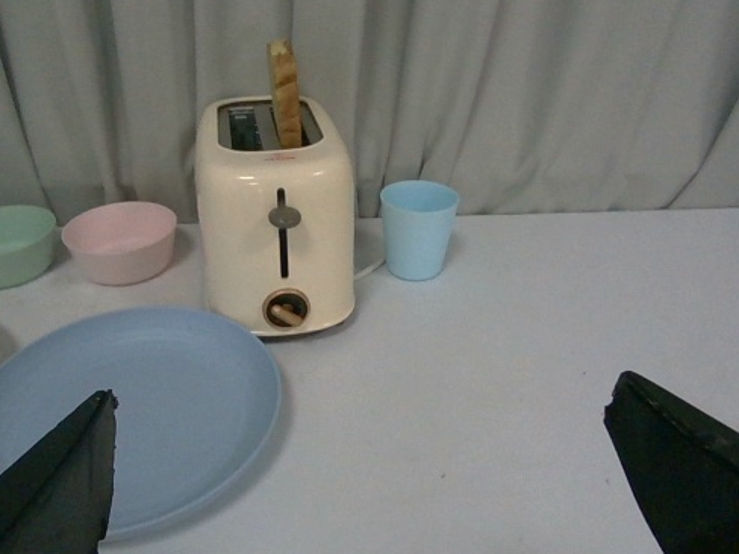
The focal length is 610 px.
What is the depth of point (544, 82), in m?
0.645
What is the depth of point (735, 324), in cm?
54.5
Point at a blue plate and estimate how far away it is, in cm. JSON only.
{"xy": [194, 383], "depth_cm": 47.9}
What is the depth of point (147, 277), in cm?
62.1
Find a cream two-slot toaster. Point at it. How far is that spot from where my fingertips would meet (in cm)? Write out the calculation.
Where the fingertips would meet: pixel (335, 394), depth ≈ 10.0 cm
Cream two-slot toaster: pixel (276, 206), depth ≈ 46.2 cm
Forward = object depth - fingertip depth = 46.2 - 10.0 = 36.2 cm
Right of the fingertips ≈ -1.7 cm
Down from the fingertips ≈ -6.2 cm
Total distance = √(forward² + right² + down²) = √(36.2² + (-1.7)² + (-6.2)²) = 36.8 cm
